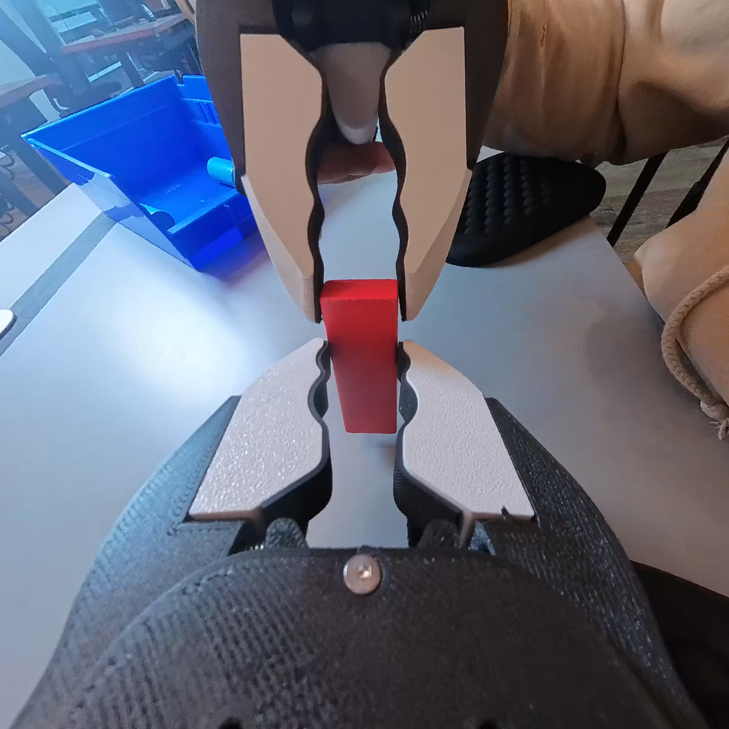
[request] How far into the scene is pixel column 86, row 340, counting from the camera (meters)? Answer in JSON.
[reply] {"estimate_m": 0.290}
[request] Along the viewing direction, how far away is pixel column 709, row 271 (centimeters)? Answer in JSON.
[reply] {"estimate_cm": 16.2}
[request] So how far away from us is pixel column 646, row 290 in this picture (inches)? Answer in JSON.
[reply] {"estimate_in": 8.2}
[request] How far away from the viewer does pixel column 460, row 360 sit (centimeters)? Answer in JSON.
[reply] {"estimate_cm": 21.4}
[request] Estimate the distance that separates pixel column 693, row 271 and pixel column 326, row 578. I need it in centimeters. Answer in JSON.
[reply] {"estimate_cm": 24.2}
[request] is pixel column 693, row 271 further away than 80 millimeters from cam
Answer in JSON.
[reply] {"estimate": true}
